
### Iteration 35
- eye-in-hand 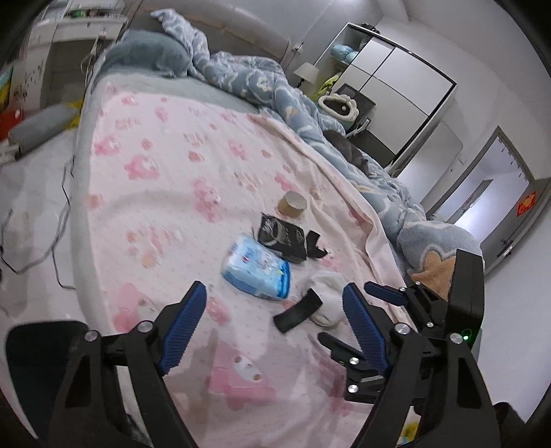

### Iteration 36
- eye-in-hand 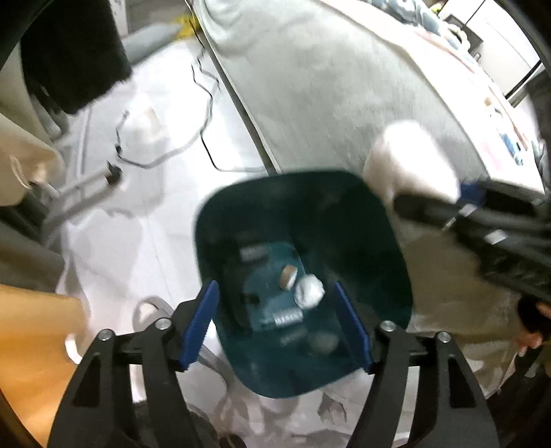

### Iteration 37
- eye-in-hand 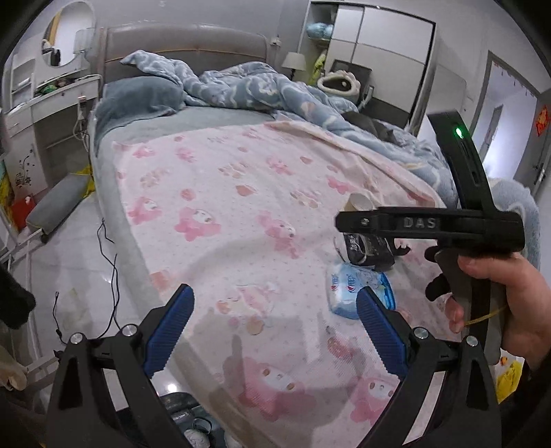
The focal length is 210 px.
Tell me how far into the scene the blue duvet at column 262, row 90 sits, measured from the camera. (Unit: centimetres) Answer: 71.8 cm
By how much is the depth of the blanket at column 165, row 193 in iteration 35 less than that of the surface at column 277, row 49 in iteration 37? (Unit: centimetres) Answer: 142.1 cm
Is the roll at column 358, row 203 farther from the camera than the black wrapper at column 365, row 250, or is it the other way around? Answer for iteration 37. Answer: The roll
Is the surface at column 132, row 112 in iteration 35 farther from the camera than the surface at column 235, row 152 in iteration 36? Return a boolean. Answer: False
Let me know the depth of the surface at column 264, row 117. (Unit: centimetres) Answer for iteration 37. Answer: 75.2 cm
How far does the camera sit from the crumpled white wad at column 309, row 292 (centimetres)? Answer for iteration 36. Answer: 41.0 cm
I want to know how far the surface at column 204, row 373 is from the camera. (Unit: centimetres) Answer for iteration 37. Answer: 14.6 cm
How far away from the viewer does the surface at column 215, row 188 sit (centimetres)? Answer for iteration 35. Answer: 29.0 cm
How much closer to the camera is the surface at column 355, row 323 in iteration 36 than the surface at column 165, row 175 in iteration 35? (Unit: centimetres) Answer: 17.4 cm
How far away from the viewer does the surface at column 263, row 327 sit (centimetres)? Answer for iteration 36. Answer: 40.7 cm
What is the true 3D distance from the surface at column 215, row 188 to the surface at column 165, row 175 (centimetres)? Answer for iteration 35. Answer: 7.4 cm
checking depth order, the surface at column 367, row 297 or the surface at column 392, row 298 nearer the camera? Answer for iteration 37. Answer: The surface at column 367, row 297
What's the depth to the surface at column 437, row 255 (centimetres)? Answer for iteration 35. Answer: 28.1 cm
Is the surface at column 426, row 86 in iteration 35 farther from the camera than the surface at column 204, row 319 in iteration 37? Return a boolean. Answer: True
